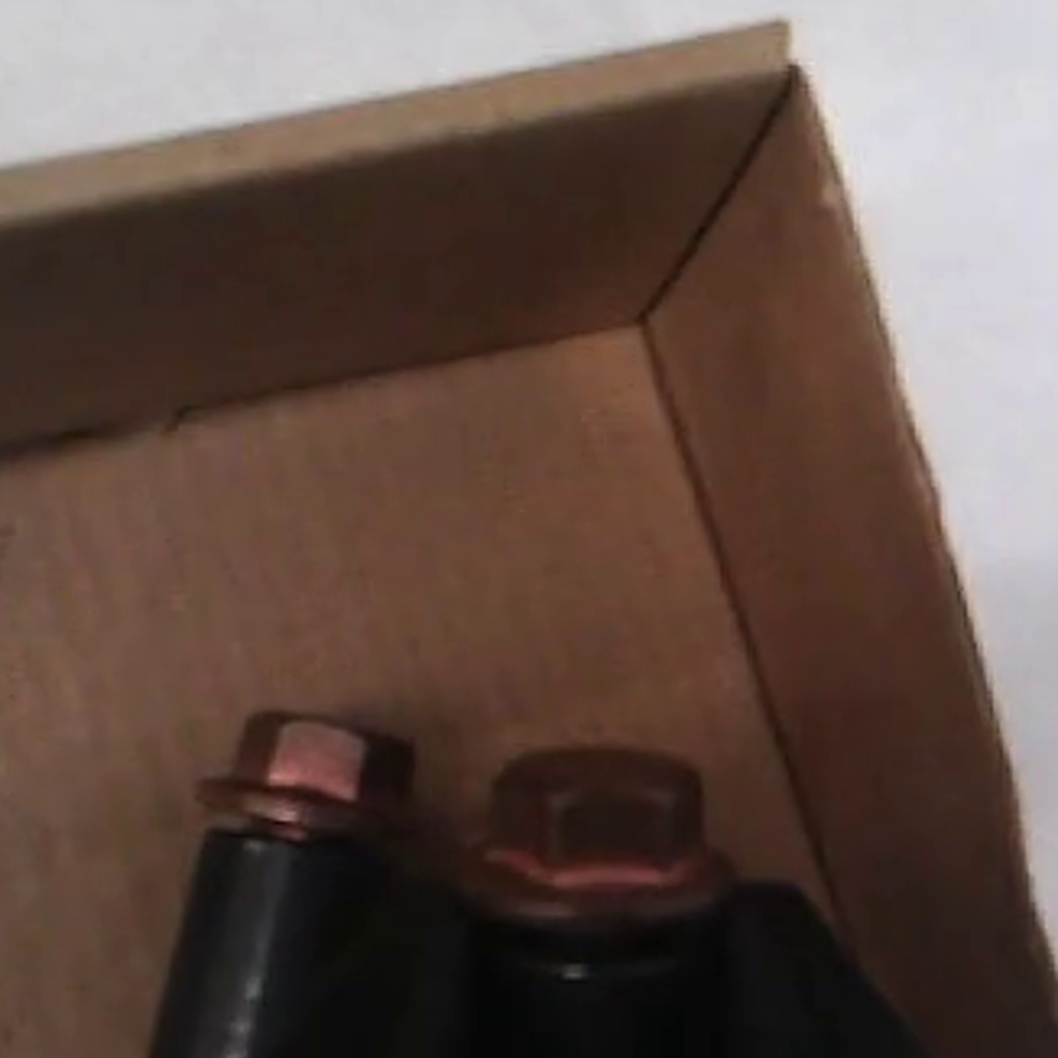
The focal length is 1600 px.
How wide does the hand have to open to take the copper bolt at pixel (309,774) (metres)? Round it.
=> 0.01 m
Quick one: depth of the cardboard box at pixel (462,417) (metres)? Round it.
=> 0.17 m
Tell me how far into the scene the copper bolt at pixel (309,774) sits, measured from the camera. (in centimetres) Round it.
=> 14 cm
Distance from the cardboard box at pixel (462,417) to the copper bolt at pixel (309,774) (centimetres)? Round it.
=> 5 cm
